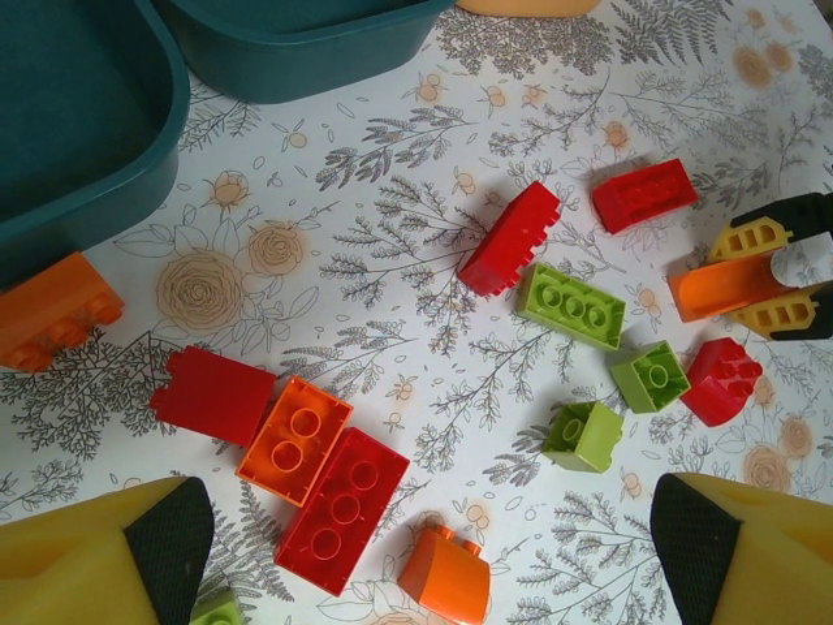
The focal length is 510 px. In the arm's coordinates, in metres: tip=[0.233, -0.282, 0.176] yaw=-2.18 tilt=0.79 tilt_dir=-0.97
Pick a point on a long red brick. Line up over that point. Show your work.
Long red brick: at (342, 511)
Where the gripper would land: (323, 477)
Offset right in the picture ≈ 0.010 m
Offset up in the picture ≈ -0.014 m
Picture right, in the arm's axes = (cos(yaw), sin(yaw)) = (cos(-2.18), sin(-2.18)) = (-0.572, -0.820)
Picture up, in the arm's axes = (-sin(yaw), cos(yaw)) = (0.820, -0.572)
Move = offset right · picture right + offset up · picture up = 0.010 · (-0.572, -0.820) + (-0.014) · (0.820, -0.572) = (-0.017, 0.000) m
New position = tip + move = (0.233, -0.282) + (-0.017, 0.000) = (0.216, -0.282) m
Length of the move = √((-0.017)² + 0.000²) = 0.017 m
Already lined up (within 0.02 m)? 0.017 < 0.02, so yes
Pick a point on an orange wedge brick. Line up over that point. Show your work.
Orange wedge brick: at (445, 576)
Where the gripper would land: (323, 477)
Offset right in the picture ≈ 0.055 m
Offset up in the picture ≈ -0.042 m
Picture right, in the arm's axes = (cos(yaw), sin(yaw)) = (cos(-2.18), sin(-2.18)) = (-0.572, -0.820)
Picture up, in the arm's axes = (-sin(yaw), cos(yaw)) = (0.820, -0.572)
Move = offset right · picture right + offset up · picture up = 0.055 · (-0.572, -0.820) + (-0.042) · (0.820, -0.572) = (-0.066, -0.021) m
New position = tip + move = (0.233, -0.282) + (-0.066, -0.021) = (0.167, -0.303) m
Length of the move = √((-0.066)² + (-0.021)²) = 0.069 m
Already lined up (within 0.02 m)? 0.069 ≥ 0.02, so no
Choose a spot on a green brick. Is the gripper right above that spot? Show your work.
Green brick: at (582, 435)
Where the gripper would land: (323, 477)
Offset right in the picture ≈ 0.128 m
Offset up in the picture ≈ 0.017 m
Picture right, in the arm's axes = (cos(yaw), sin(yaw)) = (cos(-2.18), sin(-2.18)) = (-0.572, -0.820)
Picture up, in the arm's axes = (-sin(yaw), cos(yaw)) = (0.820, -0.572)
Move = offset right · picture right + offset up · picture up = 0.128 · (-0.572, -0.820) + 0.017 · (0.820, -0.572) = (-0.059, -0.115) m
New position = tip + move = (0.233, -0.282) + (-0.059, -0.115) = (0.174, -0.397) m
Length of the move = √((-0.059)² + (-0.115)²) = 0.129 m
Lined up (within 0.02 m)? 0.129 ≥ 0.02, so no
